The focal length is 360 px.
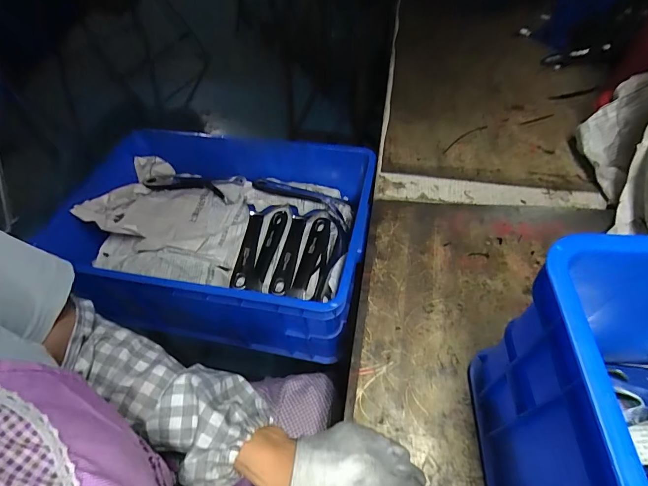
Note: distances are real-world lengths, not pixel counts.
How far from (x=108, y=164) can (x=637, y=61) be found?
0.958m

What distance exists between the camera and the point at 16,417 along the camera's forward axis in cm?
19.4

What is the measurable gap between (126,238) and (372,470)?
58.5 centimetres

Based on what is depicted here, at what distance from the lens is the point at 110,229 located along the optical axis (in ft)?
2.056

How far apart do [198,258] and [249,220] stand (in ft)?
0.428

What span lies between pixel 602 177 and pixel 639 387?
0.329m

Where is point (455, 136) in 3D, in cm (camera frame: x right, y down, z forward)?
(23.1, -18.9, 63.9)

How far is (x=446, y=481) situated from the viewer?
0.336 m

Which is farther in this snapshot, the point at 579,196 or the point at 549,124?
the point at 549,124

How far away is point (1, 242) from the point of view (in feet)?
0.849

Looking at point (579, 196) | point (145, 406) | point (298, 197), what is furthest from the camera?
point (298, 197)

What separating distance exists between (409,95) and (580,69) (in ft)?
1.539

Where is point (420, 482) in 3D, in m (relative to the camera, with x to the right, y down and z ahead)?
(0.079, 0.198, 0.299)

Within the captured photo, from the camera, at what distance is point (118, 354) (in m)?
0.335

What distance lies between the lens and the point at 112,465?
0.225 m

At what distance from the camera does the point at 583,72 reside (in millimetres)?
749

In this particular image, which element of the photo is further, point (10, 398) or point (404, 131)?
point (404, 131)

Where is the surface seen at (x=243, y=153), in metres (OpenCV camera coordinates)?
(-0.164, -0.183, 0.739)

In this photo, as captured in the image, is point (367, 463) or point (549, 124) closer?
point (367, 463)

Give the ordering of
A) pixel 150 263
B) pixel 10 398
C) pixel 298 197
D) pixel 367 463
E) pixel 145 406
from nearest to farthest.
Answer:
pixel 10 398 → pixel 367 463 → pixel 145 406 → pixel 150 263 → pixel 298 197

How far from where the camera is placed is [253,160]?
29.44 inches

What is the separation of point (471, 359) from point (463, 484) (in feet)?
0.393

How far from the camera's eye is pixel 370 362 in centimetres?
40.8
